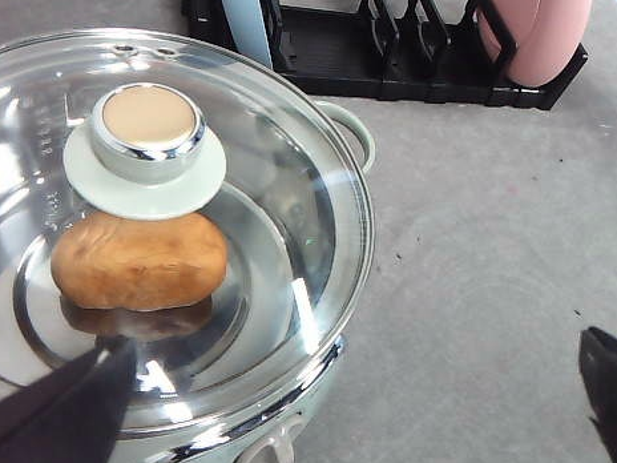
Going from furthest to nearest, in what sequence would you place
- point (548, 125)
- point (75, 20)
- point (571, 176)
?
point (548, 125) > point (571, 176) > point (75, 20)

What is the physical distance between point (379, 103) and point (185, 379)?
0.353m

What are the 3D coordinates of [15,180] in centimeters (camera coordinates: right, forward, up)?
(-17.1, 37.4, 3.1)

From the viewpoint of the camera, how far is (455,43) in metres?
0.691

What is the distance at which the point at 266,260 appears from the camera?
0.430 metres

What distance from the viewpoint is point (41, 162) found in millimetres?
384

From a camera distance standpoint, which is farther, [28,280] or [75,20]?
[75,20]

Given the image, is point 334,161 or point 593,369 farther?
point 334,161

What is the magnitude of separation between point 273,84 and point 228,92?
2.9cm

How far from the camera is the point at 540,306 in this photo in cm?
51.1

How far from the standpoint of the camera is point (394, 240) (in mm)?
517

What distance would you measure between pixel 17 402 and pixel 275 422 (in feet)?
0.743

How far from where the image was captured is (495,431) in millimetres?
438

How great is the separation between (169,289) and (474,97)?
428mm

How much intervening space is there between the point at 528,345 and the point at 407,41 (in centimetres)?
36.4

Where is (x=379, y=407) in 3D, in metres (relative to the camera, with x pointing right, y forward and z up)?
(0.050, 0.430, -0.124)

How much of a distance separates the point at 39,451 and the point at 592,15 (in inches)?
37.15

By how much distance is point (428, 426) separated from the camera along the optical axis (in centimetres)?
43.0

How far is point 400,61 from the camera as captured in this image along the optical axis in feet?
2.117

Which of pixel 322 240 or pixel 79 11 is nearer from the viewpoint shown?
pixel 322 240

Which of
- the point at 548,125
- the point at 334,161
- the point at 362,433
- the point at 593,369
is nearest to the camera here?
the point at 593,369

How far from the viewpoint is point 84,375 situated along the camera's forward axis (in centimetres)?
8.9

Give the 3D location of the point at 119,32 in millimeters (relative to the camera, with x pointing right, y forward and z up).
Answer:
(-113, 370, 119)
